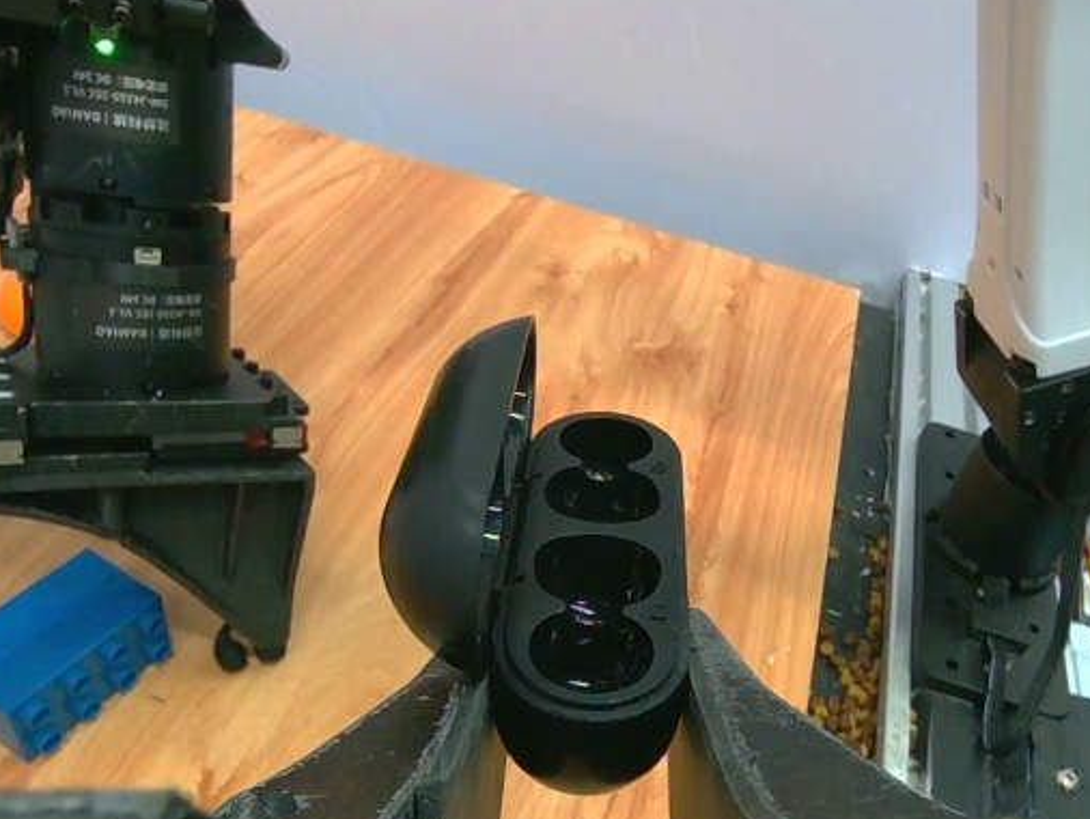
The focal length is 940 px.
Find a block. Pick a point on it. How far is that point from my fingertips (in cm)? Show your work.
Where the fingertips would meet: at (591, 624), depth ≈ 14.9 cm
Block: at (61, 647), depth ≈ 31.8 cm
Ahead = object depth - fingertip depth = 31.8 - 14.9 = 16.9 cm
Right of the fingertips ≈ -18.4 cm
Down from the fingertips ≈ 2.8 cm
Straight-line distance = √(ahead² + right² + down²) = √(16.9² + (-18.4)² + 2.8²) = 25.1 cm
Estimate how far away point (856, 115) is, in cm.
65.3
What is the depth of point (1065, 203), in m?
0.320
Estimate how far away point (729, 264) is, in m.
0.670
